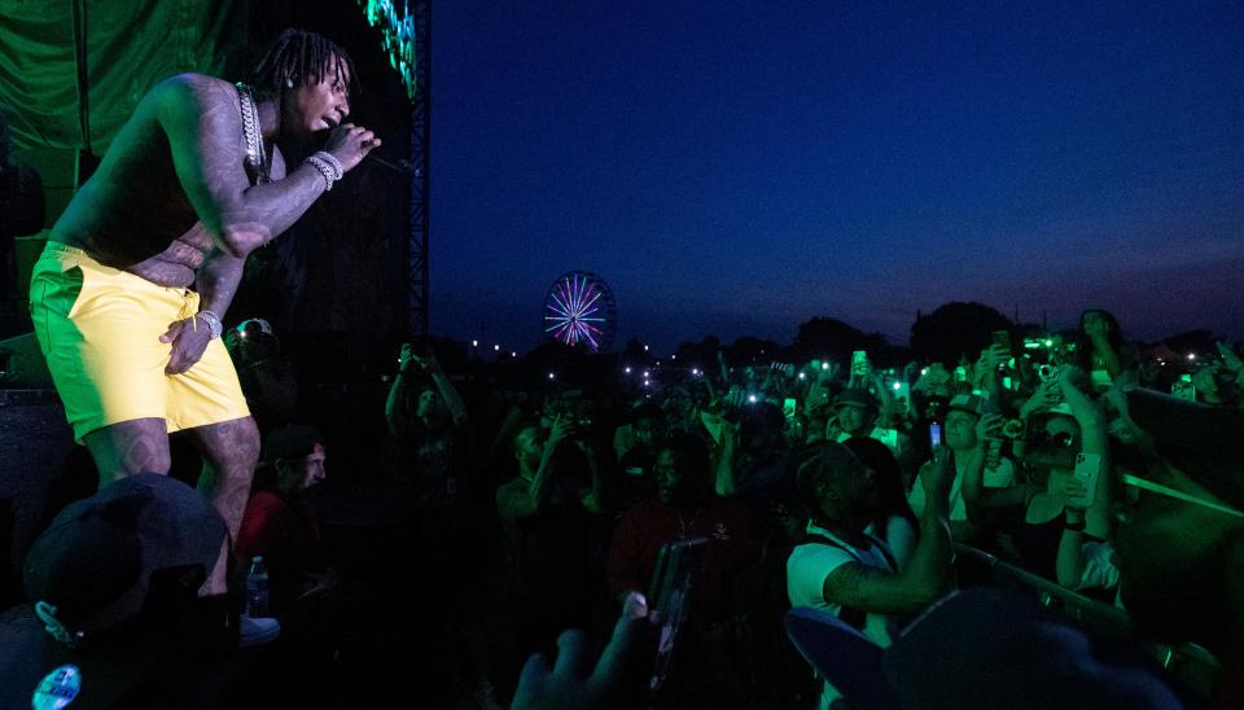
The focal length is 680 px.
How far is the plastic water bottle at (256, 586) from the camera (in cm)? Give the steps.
Endpoints: (258, 555), (257, 618)
Real size ≈ 29.1 cm
Size in the image = √((258 − 257)² + (618 − 555)²) = 63 px
Distance from the camera = focal length × real size / size in the image = 680 × 29.1 / 63 = 314.1 cm
